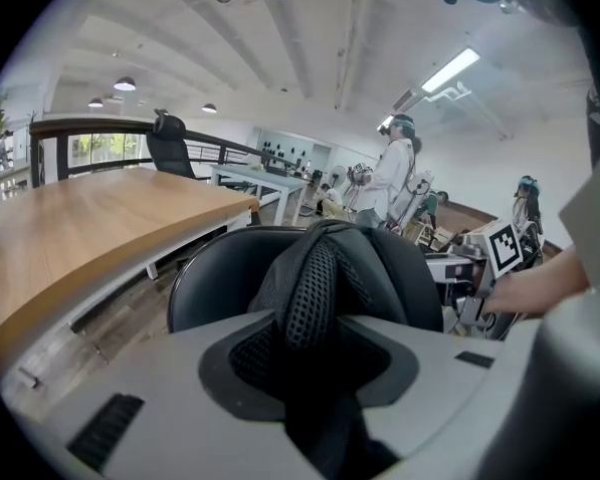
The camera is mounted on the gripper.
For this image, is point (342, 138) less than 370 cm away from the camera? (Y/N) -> N
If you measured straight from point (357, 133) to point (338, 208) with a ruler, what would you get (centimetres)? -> 363.5 cm
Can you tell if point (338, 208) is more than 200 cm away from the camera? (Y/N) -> Y
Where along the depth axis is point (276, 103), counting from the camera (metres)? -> 4.643 m
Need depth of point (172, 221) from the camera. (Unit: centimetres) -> 23.4 cm
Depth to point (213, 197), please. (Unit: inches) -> 16.0 in
